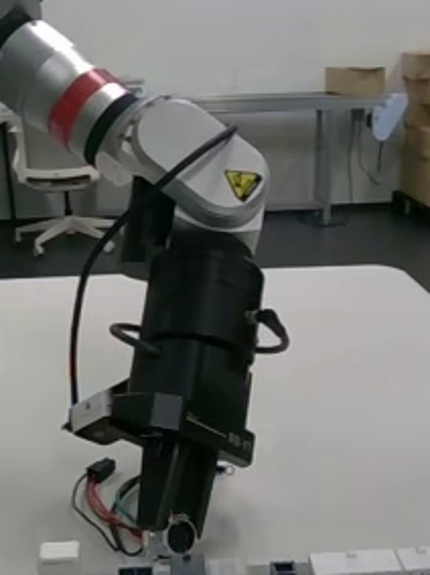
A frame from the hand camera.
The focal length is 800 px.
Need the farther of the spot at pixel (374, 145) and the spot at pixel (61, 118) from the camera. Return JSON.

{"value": "spot at pixel (374, 145)"}

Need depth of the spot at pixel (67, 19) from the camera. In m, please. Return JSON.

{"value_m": 4.90}

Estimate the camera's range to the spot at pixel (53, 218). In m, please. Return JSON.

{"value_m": 5.09}

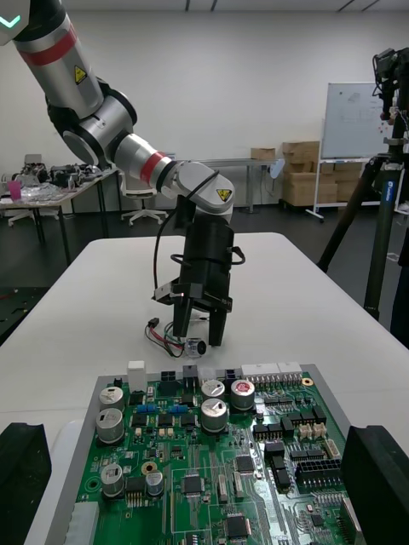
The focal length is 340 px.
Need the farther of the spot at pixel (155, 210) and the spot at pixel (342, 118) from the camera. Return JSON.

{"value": "spot at pixel (155, 210)"}

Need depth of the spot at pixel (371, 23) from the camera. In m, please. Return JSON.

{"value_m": 4.49}

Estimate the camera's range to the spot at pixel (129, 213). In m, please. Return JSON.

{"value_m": 4.79}

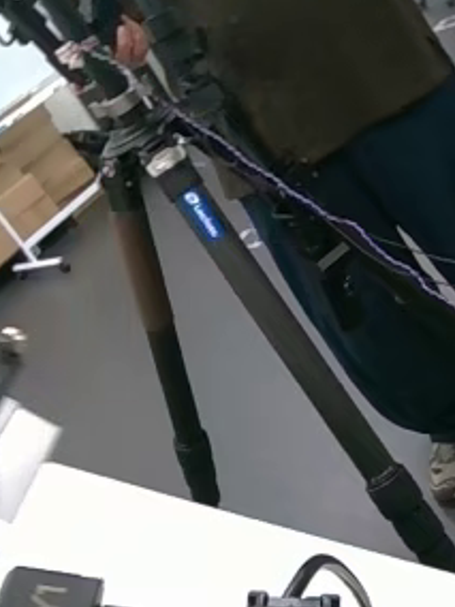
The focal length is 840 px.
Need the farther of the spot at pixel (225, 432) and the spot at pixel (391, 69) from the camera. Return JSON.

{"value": "spot at pixel (225, 432)"}

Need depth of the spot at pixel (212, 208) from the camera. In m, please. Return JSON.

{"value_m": 0.91}

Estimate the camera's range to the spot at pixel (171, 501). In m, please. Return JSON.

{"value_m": 0.87}

